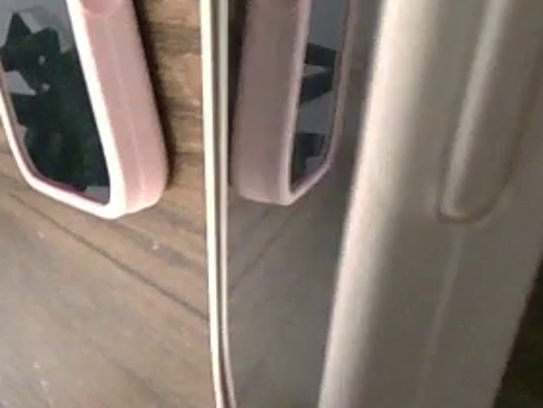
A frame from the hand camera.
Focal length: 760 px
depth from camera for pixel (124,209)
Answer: 151 millimetres
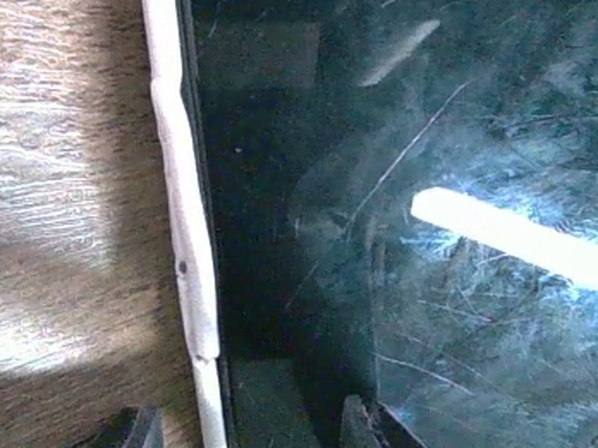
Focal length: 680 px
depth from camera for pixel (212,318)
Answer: 96 millimetres
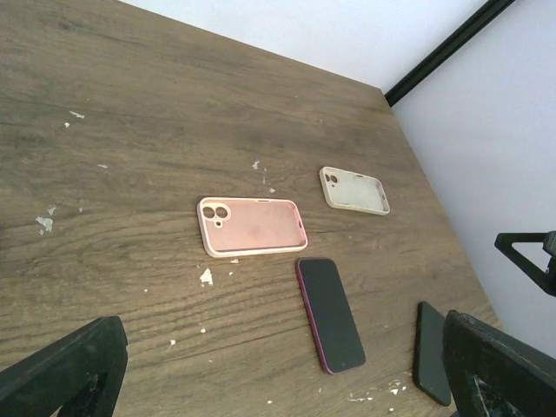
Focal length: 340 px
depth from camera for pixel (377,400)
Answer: 430 millimetres
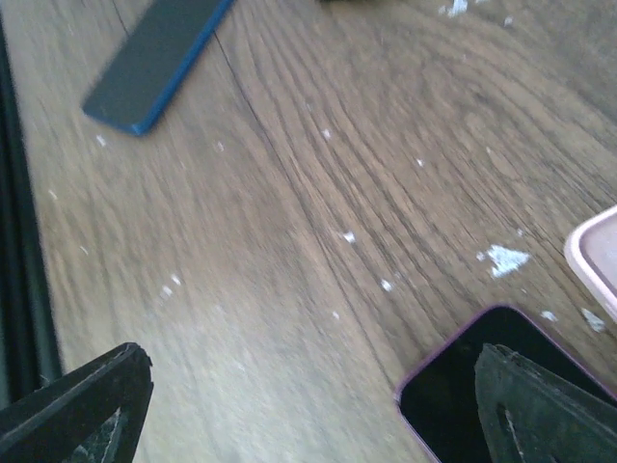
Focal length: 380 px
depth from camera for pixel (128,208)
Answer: 259 millimetres
